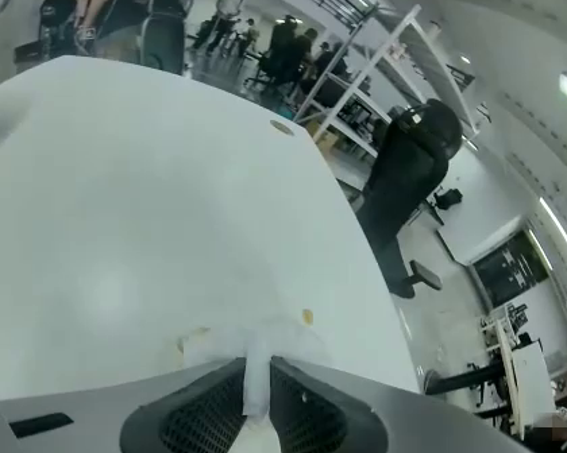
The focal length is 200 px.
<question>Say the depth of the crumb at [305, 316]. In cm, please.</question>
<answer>14.9 cm</answer>
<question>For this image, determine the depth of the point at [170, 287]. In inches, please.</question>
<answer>4.2 in</answer>
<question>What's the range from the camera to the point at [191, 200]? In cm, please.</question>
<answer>16.3 cm</answer>
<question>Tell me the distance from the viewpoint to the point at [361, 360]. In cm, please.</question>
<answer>14.9 cm</answer>
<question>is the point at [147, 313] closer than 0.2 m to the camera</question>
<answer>yes</answer>
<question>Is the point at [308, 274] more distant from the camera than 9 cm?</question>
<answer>yes</answer>
